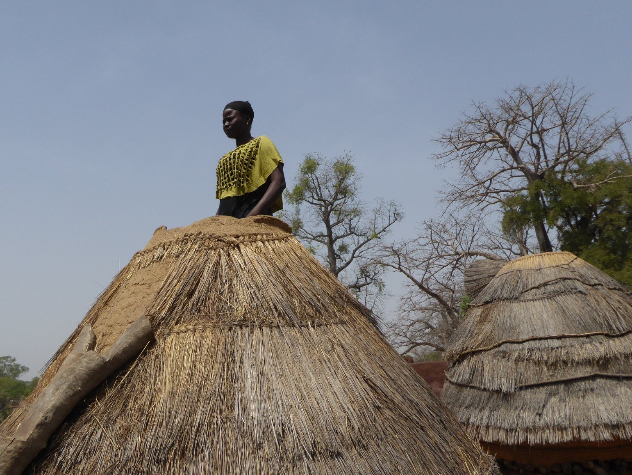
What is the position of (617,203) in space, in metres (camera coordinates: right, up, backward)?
(8.42, 0.93, -14.69)

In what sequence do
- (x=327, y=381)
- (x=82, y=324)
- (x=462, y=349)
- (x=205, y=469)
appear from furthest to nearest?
(x=462, y=349) > (x=82, y=324) > (x=327, y=381) > (x=205, y=469)

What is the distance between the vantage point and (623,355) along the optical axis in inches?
244

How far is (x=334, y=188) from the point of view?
20.2 metres

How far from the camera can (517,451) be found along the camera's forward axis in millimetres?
6102

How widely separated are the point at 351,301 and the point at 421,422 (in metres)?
0.82

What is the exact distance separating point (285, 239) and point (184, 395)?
1.23 meters

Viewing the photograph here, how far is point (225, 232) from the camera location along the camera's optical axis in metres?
3.01

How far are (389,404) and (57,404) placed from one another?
155 cm

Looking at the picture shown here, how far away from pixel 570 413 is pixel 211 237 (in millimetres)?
4936

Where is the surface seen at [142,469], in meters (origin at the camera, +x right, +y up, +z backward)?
(-0.70, -0.94, -1.99)

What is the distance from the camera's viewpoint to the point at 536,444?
19.1 ft

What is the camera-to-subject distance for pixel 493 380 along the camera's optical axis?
6.50 m

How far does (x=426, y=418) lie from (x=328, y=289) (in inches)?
34.5

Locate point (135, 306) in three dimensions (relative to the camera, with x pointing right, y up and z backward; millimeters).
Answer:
(-996, -378, -2717)

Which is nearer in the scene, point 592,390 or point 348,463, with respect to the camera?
point 348,463

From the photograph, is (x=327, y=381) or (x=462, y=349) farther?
(x=462, y=349)

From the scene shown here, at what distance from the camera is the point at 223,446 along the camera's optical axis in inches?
81.1

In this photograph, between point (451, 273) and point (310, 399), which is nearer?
point (310, 399)

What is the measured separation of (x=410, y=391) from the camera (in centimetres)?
274

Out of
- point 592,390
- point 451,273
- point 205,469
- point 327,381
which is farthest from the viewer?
point 451,273

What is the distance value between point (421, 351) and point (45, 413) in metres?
16.1

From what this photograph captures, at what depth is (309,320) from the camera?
270cm
